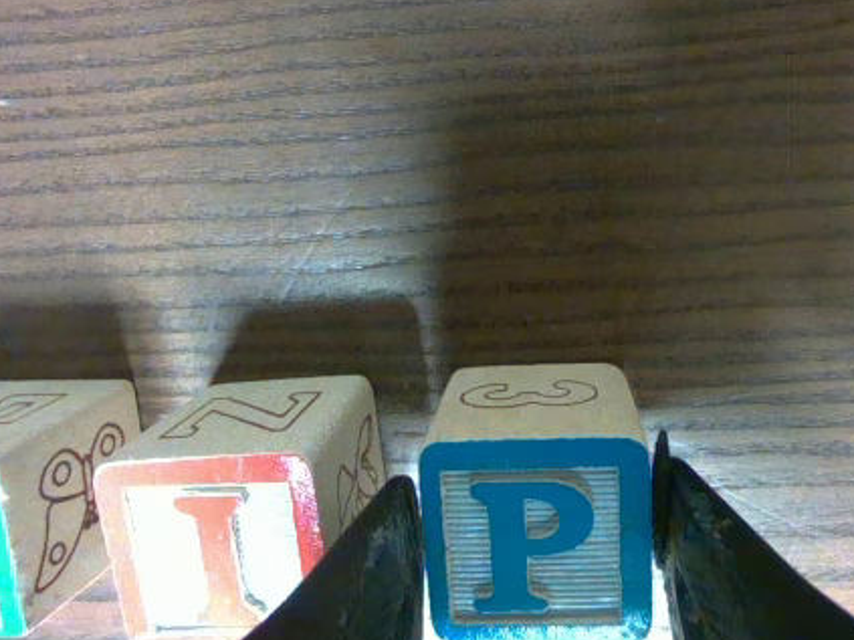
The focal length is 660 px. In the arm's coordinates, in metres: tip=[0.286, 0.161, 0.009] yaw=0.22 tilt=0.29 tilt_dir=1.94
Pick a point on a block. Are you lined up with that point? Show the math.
Block: at (534, 461)
Spot straight below the gripper: (519, 526)
Offset right in the image ≈ 0.002 m
Offset up in the image ≈ 0.014 m
Image right, in the arm's axes = (cos(yaw), sin(yaw)) = (cos(0.22), sin(0.22)) = (0.976, 0.218)
Image up, in the arm's axes = (-sin(yaw), cos(yaw)) = (-0.218, 0.976)
Move = offset right * image right + offset up * image up = 0.002 * (0.976, 0.218) + 0.014 * (-0.218, 0.976) = (-0.001, 0.014) m
New position = tip + move = (0.286, 0.161) + (-0.001, 0.014) = (0.285, 0.175) m
Length of the move = sqrt((-0.001)^2 + 0.014^2) = 0.014 m
Lined up (within 0.02 m)? 0.014 < 0.02, so yes
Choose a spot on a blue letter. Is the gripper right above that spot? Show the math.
Blue letter: at (501, 497)
Spot straight below the gripper: (519, 526)
Offset right in the image ≈ -0.002 m
Offset up in the image ≈ 0.010 m
Image right, in the arm's axes = (cos(yaw), sin(yaw)) = (cos(0.22), sin(0.22)) = (0.976, 0.218)
Image up, in the arm's axes = (-sin(yaw), cos(yaw)) = (-0.218, 0.976)
Move = offset right * image right + offset up * image up = -0.002 * (0.976, 0.218) + 0.010 * (-0.218, 0.976) = (-0.004, 0.009) m
New position = tip + move = (0.286, 0.161) + (-0.004, 0.009) = (0.282, 0.170) m
Length of the move = sqrt((-0.004)^2 + 0.009^2) = 0.010 m
Lined up (within 0.02 m)? 0.010 < 0.02, so yes
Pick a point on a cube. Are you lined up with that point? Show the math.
Cube: at (247, 479)
Spot straight below the gripper: (519, 526)
Offset right in the image ≈ -0.035 m
Offset up in the image ≈ 0.010 m
Image right, in the arm's axes = (cos(yaw), sin(yaw)) = (cos(0.22), sin(0.22)) = (0.976, 0.218)
Image up, in the arm's axes = (-sin(yaw), cos(yaw)) = (-0.218, 0.976)
Move = offset right * image right + offset up * image up = -0.035 * (0.976, 0.218) + 0.010 * (-0.218, 0.976) = (-0.036, 0.002) m
New position = tip + move = (0.286, 0.161) + (-0.036, 0.002) = (0.250, 0.163) m
Length of the move = sqrt((-0.036)^2 + 0.002^2) = 0.036 m
Lined up (within 0.02 m)? 0.036 >= 0.02, so no
